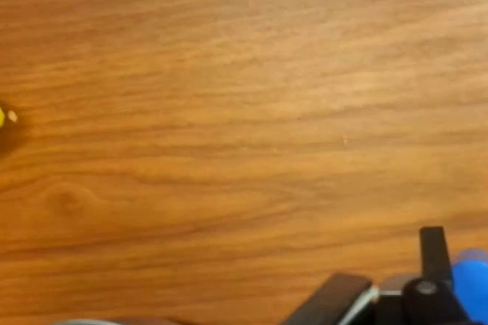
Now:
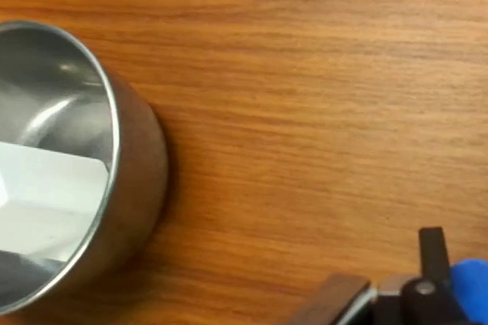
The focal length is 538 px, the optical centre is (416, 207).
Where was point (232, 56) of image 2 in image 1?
[263, 262]
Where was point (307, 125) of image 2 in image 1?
hidden
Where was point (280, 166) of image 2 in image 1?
out of view
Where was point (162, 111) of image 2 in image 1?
out of view
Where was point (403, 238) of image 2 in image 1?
out of view
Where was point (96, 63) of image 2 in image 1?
out of view
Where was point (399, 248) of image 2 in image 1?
out of view
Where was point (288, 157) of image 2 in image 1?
out of view
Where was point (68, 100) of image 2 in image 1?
out of view
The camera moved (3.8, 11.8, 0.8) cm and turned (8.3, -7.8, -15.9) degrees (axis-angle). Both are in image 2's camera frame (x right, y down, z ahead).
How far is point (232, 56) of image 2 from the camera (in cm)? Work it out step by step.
Same point in image 1: (263, 262)
Lens distortion: small
Corrected for the turn = (263, 262) rotated by (-8.3, 7.8, 15.9) degrees = (317, 305)
Parallax in y = 305 - 56 = 249 px
Pixels from centre = 305 - 207 = 98 px
Depth = (focal length * move down - pixels from centre * move ahead) / parallax = (538 * 11.8 - 98 * 0.8) / 249 = (6348.4 - 78.4) / 249 = 6270 / 249 = 25.2 cm
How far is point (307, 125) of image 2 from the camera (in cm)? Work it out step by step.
Same point in image 1: hidden, so can't triangulate
Estimated depth ~ 23.8 cm
